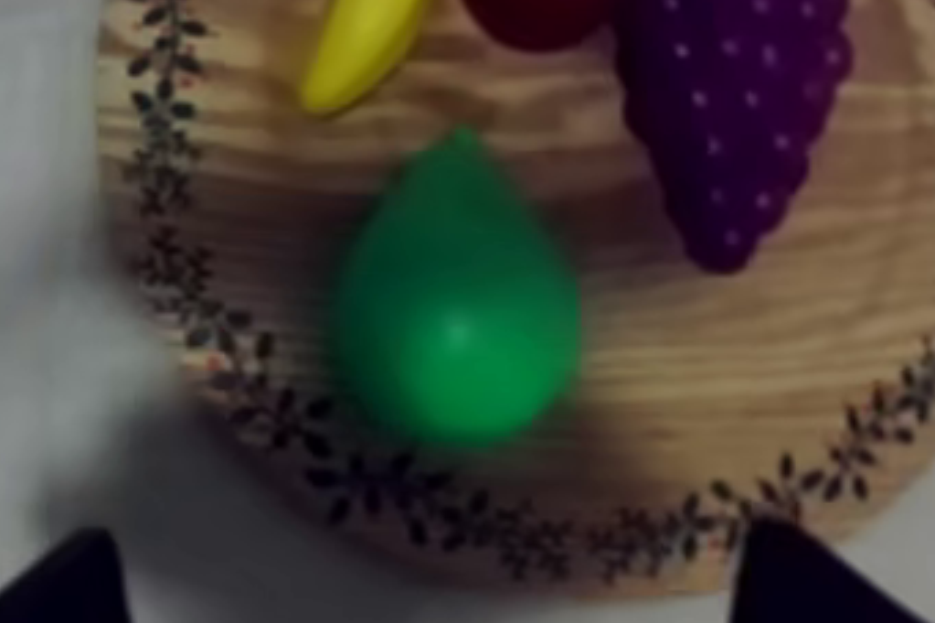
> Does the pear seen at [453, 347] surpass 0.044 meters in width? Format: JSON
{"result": true}
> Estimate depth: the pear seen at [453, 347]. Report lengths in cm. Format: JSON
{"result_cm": 24.1}
